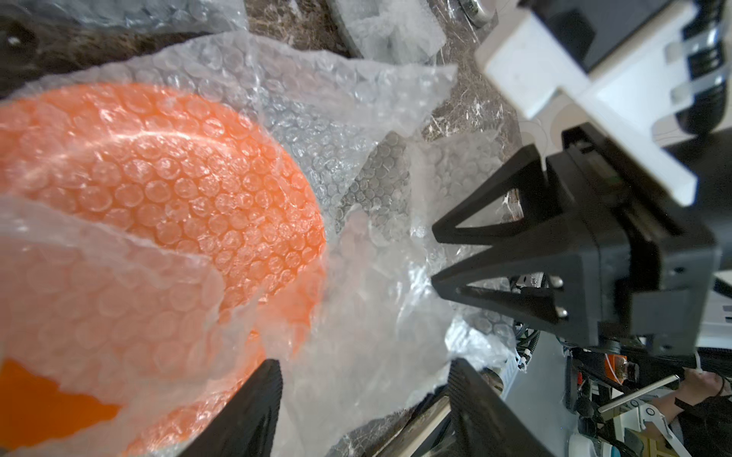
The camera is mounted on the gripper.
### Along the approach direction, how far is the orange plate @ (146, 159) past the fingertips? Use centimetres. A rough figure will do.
~5 centimetres.

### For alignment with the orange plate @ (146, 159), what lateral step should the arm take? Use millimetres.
98 millimetres to the left.

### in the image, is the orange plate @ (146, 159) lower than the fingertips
No.

